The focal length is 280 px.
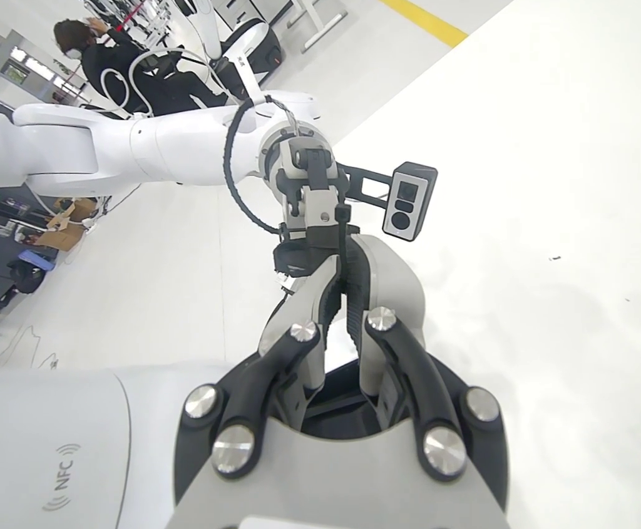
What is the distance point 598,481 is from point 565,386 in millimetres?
82

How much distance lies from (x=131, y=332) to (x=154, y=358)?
1.604 feet

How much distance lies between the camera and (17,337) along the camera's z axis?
382.3 centimetres

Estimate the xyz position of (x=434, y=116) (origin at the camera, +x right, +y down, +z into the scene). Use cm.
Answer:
(22.6, -29.2, 51.5)

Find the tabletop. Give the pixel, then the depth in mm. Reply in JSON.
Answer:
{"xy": [575, 161], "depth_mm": 348}

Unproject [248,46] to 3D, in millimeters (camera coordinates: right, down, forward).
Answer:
(-614, -1924, 2427)

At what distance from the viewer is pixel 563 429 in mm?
277

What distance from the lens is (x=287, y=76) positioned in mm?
2480

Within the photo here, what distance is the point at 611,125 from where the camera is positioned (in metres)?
0.336

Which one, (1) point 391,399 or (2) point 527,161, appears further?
(2) point 527,161

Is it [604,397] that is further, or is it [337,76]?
[337,76]

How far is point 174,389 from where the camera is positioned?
0.310 metres

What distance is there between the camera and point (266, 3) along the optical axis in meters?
2.974

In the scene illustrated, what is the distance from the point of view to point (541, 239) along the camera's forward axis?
0.344 metres

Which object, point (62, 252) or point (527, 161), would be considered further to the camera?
point (62, 252)

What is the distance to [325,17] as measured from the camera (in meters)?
2.467

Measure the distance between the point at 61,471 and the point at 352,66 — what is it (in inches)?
94.45

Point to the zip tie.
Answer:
(343, 215)

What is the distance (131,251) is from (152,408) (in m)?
3.063
